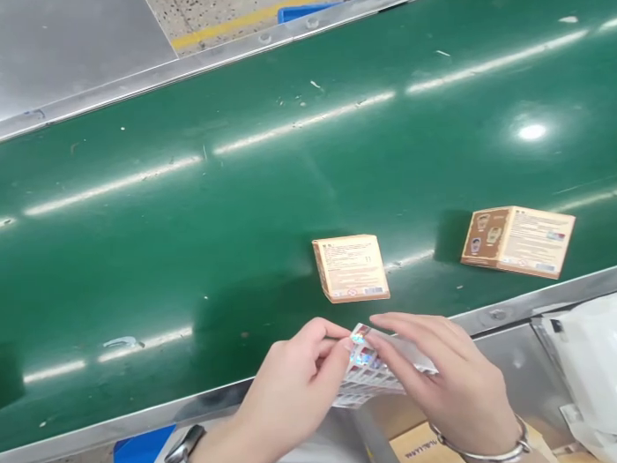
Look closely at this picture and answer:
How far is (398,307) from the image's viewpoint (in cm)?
44.1

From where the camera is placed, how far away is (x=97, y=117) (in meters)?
0.388

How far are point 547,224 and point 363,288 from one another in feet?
0.805

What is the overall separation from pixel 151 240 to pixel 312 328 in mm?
301

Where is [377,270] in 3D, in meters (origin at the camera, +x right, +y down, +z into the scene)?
(0.081, 0.063, 0.366)

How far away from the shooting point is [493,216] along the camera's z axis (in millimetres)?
415

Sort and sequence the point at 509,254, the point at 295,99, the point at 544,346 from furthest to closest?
the point at 544,346
the point at 295,99
the point at 509,254

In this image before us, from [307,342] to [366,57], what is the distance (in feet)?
1.714

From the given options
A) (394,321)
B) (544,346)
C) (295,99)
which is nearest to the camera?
(394,321)

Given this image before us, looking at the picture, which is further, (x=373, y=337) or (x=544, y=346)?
(x=544, y=346)

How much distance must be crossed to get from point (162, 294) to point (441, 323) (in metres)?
0.362

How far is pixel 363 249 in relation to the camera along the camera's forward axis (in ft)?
1.200

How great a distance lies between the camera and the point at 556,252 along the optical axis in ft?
1.296

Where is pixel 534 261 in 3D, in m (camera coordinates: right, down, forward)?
(0.267, 0.047, 0.391)

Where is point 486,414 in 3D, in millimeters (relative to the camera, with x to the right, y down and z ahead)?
(119, 166, 220)

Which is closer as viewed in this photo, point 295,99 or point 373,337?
point 373,337

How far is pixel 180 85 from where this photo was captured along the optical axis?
40.2 centimetres

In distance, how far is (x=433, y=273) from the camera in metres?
0.456

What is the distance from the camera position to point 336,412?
477mm

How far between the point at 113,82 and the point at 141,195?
0.252 meters

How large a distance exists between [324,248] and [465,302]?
247 millimetres

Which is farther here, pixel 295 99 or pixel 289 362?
pixel 295 99

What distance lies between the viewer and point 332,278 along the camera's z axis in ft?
1.177
